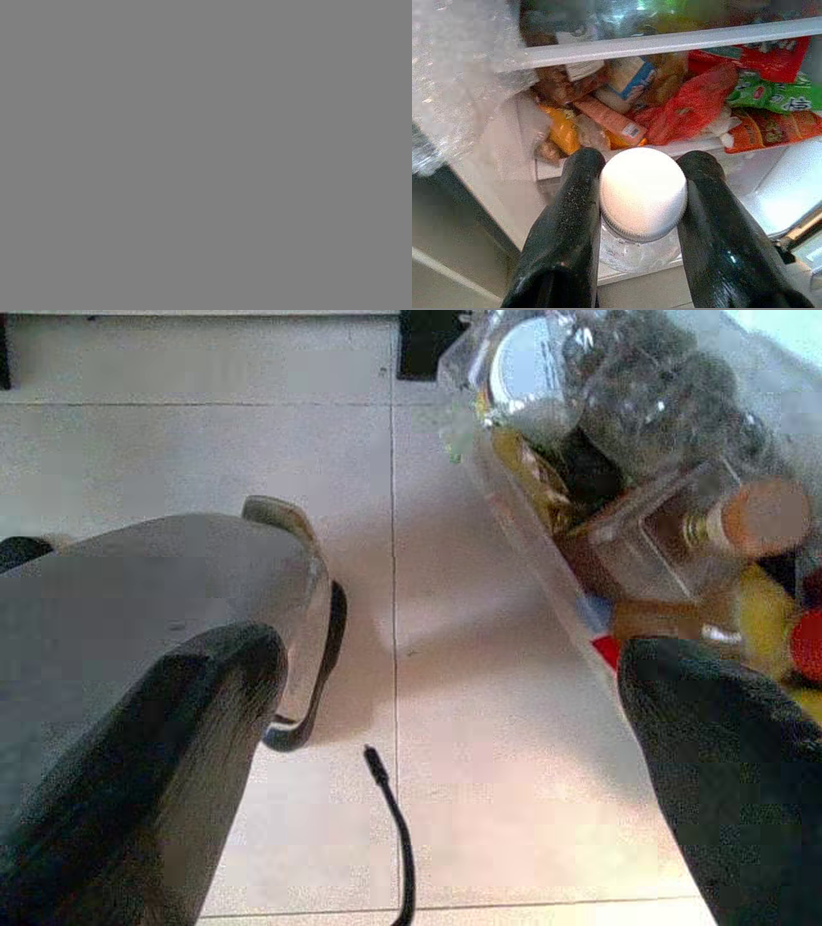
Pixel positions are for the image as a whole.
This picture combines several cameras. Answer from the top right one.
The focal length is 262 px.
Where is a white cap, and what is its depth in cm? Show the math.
Position in the image: (642, 191)
Edges: (643, 147), (643, 242)
Size in the image = 242 − 147 = 95 px
Real size ≈ 3.0 cm
Depth = focal length × real size ÷ size in the image = 262 × 3.0 ÷ 95 = 8.3 cm
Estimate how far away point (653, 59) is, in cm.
47.2
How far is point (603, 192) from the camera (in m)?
0.081
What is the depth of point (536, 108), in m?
0.415
